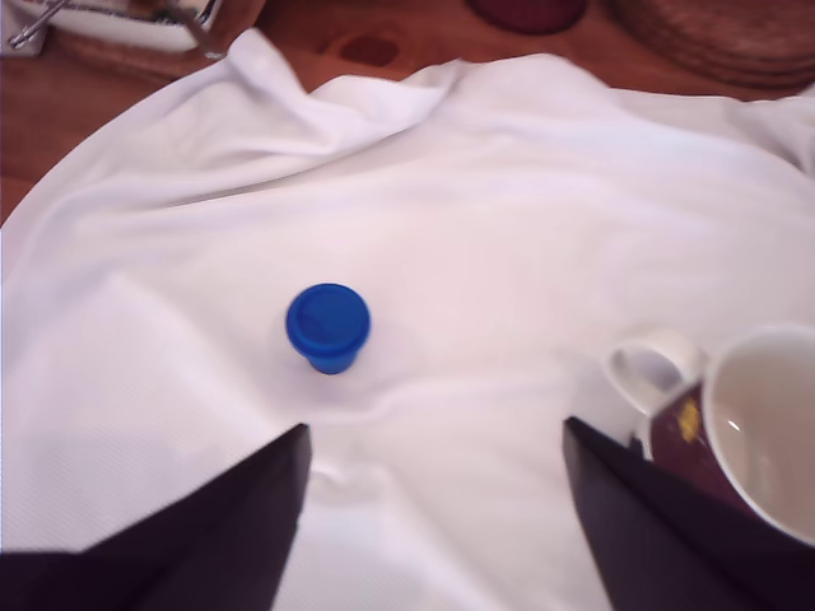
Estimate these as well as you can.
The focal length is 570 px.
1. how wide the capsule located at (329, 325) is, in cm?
Somewhere near 4.0cm.
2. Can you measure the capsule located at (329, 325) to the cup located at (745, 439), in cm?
Close to 20.7cm.
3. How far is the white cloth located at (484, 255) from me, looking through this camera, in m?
It's about 0.333m away.
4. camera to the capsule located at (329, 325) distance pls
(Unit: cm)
Estimated at 26.8cm.
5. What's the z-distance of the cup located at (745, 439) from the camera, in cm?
It's roughly 28.0cm from the lens.
